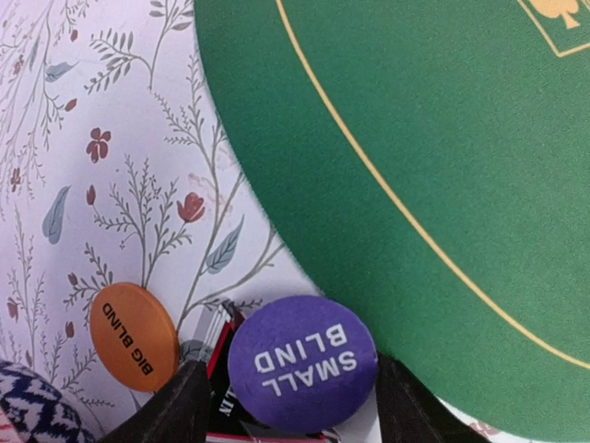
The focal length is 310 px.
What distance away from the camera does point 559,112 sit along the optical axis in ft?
0.266

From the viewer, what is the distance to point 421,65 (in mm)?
93

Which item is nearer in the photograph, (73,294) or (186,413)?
(186,413)

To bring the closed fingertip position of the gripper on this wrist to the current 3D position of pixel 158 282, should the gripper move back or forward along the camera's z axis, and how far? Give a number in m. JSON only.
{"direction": "forward", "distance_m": 0.019}

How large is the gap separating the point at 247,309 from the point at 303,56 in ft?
0.297

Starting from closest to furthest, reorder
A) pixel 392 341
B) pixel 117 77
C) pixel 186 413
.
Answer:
pixel 186 413 < pixel 392 341 < pixel 117 77

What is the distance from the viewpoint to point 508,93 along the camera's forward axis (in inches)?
3.38

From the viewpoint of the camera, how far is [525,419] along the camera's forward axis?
0.080 metres

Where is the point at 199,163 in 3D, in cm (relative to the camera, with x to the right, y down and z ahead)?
(-3.4, -1.9, 11.0)

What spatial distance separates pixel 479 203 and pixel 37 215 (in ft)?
0.662

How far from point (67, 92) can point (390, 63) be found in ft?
0.517

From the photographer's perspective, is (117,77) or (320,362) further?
(117,77)

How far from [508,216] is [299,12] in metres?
0.104

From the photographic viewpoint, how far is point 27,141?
136 mm

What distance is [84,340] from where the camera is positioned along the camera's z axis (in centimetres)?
12.2

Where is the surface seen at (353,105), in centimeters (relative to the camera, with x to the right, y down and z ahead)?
(2.0, -3.6, 9.7)

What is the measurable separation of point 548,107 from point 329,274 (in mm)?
100

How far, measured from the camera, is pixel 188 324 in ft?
0.359

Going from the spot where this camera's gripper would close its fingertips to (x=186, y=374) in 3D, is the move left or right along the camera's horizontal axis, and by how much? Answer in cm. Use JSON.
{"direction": "left", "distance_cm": 3.1}

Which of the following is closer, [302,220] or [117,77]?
[302,220]

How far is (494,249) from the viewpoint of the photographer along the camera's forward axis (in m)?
0.087

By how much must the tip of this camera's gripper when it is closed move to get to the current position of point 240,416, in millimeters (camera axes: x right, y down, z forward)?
(-20, 22, 6)

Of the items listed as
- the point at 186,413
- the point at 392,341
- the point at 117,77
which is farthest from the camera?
the point at 117,77

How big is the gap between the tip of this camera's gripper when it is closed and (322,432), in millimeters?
28

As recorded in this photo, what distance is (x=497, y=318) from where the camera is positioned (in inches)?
3.36

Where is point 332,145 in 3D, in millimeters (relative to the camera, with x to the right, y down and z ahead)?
(13, -23, 98)

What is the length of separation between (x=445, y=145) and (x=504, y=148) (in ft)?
0.071
